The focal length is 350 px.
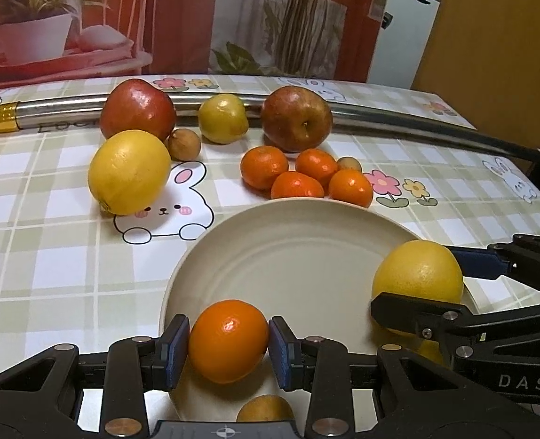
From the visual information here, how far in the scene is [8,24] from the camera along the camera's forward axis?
38.8 cm

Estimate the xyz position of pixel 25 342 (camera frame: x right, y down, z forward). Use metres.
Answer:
(-0.124, 0.063, 0.141)

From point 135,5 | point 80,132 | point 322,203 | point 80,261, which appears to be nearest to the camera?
point 80,261

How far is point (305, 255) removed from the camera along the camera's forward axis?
0.711ft

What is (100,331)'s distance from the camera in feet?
0.52

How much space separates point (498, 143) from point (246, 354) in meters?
0.51

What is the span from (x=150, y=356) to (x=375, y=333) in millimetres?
136

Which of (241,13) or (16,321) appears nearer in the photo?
(16,321)

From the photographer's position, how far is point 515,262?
0.17 metres

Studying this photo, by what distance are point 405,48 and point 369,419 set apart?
1.02 metres

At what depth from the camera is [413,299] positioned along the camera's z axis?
149mm

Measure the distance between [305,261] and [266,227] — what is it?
0.03 m

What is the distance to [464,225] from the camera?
0.30 m

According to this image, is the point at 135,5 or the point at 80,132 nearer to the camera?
the point at 80,132

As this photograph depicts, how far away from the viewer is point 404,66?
934mm

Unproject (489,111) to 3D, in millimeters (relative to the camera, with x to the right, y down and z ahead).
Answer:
(410, -200, 533)

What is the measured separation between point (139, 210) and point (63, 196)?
2.63 inches

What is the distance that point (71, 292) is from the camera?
170mm

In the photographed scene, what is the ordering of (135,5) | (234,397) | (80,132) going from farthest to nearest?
(135,5) → (80,132) → (234,397)

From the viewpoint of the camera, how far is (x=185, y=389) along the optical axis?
133 millimetres

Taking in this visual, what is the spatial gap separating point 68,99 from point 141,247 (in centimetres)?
18.6

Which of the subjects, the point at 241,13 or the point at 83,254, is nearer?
the point at 83,254

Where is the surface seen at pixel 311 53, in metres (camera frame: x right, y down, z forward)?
(0.091, -0.337, 0.658)
